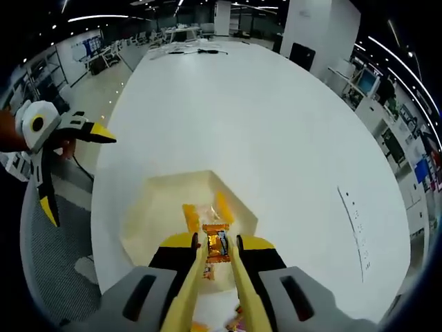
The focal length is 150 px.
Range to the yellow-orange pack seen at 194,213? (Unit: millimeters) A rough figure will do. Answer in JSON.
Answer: {"answer_mm": 219}
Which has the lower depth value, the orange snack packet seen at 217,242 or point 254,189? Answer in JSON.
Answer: {"answer": "orange snack packet seen at 217,242"}
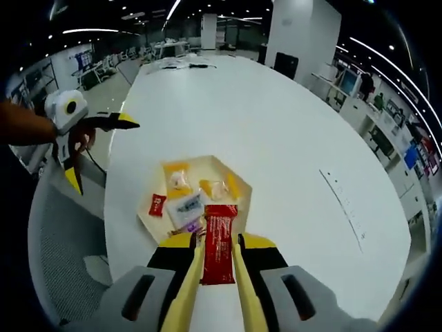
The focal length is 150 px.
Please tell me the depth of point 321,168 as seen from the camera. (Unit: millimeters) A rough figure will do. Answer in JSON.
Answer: {"answer_mm": 362}
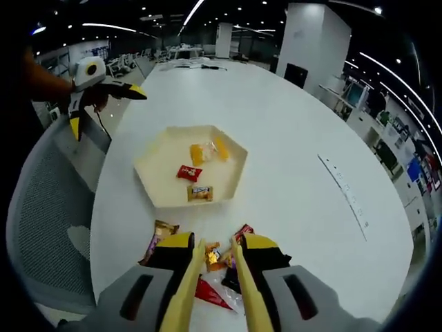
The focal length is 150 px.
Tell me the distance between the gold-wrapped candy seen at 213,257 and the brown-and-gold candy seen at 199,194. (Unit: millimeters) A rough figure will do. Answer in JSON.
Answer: {"answer_mm": 103}
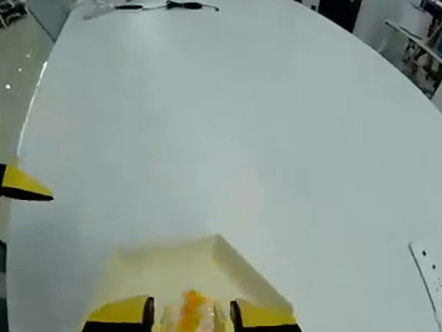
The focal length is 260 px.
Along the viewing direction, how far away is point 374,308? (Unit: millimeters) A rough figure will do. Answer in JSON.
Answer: {"answer_mm": 253}
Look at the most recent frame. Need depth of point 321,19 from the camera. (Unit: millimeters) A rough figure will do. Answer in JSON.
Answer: {"answer_mm": 1024}
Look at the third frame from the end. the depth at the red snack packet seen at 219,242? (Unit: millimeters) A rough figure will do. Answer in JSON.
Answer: {"answer_mm": 126}
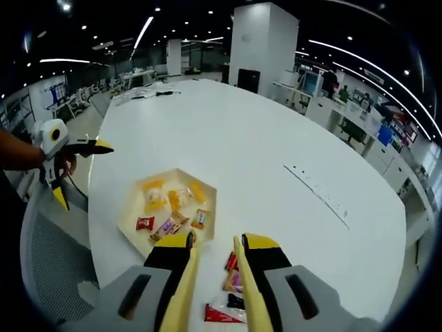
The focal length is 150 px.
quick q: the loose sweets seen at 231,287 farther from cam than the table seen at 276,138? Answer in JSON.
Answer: {"answer": false}
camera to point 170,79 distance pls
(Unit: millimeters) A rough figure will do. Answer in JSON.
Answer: {"answer_mm": 4270}
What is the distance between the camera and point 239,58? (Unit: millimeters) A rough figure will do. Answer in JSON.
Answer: {"answer_mm": 2319}
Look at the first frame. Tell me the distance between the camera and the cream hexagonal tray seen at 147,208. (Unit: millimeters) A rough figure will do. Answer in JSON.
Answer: {"answer_mm": 231}
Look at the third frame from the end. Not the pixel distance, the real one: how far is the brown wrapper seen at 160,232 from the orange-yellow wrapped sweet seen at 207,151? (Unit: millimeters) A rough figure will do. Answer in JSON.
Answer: {"answer_mm": 175}
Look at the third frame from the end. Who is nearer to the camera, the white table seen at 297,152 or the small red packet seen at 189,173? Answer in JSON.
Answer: {"answer": "small red packet"}
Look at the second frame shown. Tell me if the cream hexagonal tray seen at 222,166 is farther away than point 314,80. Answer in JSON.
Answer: {"answer": false}
